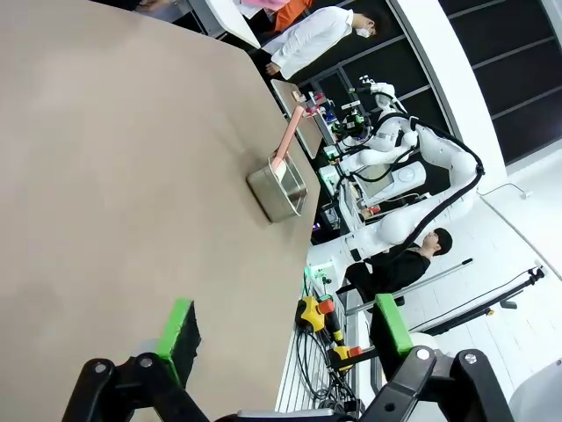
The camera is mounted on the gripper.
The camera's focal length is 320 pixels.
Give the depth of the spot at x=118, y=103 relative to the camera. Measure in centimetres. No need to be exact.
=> 33 centimetres.
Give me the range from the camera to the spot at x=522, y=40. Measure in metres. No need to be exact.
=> 3.29 metres.
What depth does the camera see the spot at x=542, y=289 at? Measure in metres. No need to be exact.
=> 2.26 metres.
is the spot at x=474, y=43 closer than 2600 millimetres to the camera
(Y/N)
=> N.
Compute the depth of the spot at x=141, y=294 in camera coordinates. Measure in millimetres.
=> 259 millimetres.
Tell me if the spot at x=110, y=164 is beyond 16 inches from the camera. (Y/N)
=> N.
